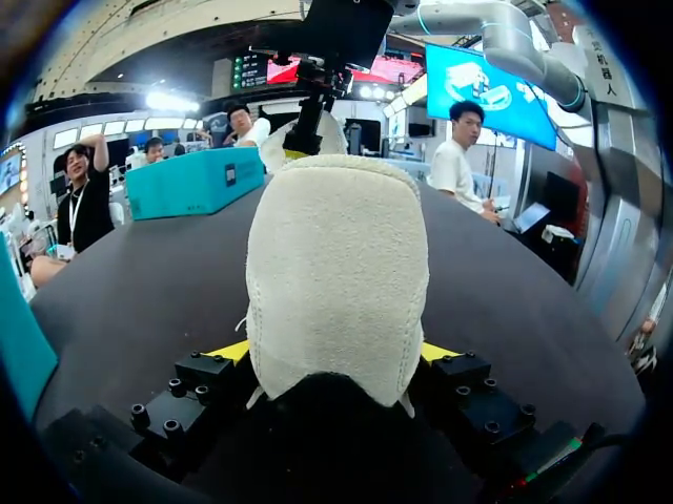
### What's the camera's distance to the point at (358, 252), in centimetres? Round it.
around 7 cm

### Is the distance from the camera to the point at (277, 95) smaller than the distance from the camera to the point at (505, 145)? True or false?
false

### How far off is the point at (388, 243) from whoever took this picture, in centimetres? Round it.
around 7 cm

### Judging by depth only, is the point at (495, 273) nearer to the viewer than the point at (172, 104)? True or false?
true

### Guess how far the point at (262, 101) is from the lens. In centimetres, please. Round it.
around 472 cm

